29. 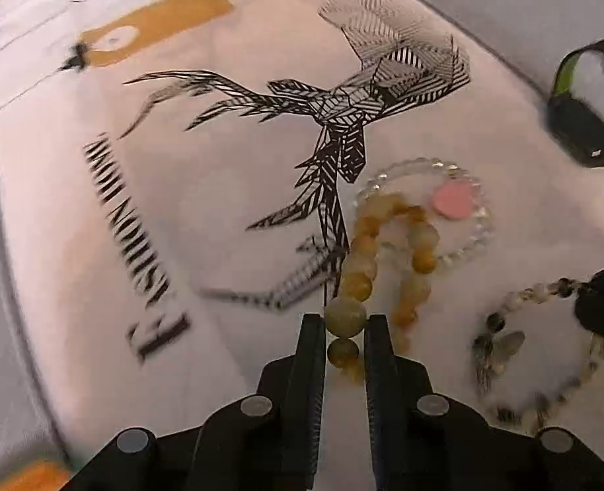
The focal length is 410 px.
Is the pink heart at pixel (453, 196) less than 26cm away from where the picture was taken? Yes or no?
Yes
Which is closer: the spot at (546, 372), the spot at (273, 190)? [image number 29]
The spot at (546, 372)
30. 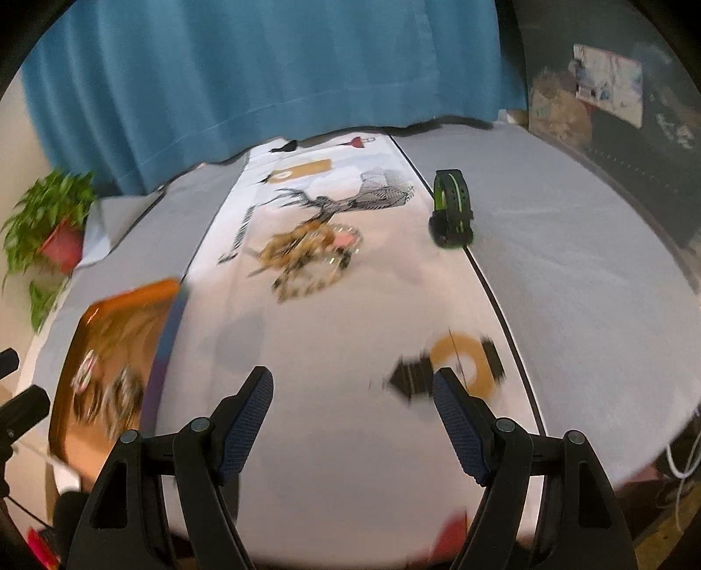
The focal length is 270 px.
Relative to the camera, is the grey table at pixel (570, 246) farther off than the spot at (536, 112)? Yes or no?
No
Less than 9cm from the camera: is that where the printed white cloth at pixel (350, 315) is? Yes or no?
No
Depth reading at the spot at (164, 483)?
13.3cm
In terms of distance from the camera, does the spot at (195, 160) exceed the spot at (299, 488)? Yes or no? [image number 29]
Yes
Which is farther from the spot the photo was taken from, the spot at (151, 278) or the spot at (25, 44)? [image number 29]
The spot at (25, 44)
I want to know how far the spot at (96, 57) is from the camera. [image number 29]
23.3cm
